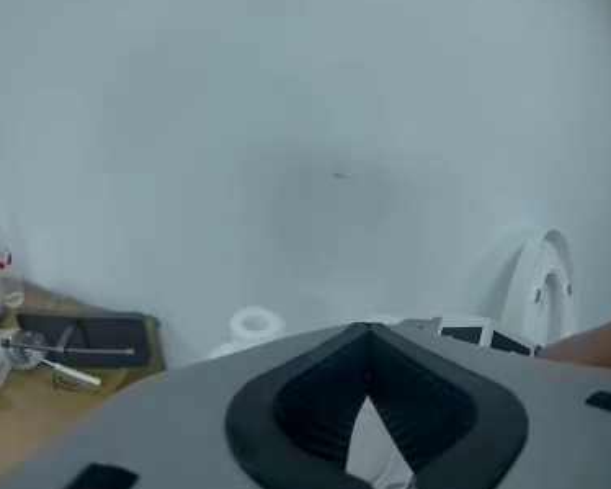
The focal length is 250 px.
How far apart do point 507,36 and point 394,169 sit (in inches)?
21.23

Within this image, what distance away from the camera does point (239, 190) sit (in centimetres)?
50.3

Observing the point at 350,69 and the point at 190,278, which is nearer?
the point at 350,69

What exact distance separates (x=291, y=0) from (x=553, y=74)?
32.37 inches

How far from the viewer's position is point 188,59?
1.345ft

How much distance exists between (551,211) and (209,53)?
1070 mm

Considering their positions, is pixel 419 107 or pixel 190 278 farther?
pixel 190 278

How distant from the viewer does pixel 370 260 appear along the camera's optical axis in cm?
56.7

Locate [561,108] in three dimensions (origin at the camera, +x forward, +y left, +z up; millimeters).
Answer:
(445, -812, 419)

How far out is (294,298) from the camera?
0.589 metres

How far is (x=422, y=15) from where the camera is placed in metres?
0.375

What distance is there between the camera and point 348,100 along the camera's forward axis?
1.468 feet

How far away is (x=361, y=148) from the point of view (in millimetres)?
482

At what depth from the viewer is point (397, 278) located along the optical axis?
0.588 meters

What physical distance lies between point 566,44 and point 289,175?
3.440 ft

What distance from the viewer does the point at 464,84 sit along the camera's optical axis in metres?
0.432

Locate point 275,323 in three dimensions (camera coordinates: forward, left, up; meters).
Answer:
(0.385, 0.048, -0.120)

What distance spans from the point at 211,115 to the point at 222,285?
0.361m

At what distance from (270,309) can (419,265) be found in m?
0.378

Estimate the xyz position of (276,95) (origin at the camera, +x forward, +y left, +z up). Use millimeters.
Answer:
(442, 68, 290)

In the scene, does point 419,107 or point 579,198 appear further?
point 579,198
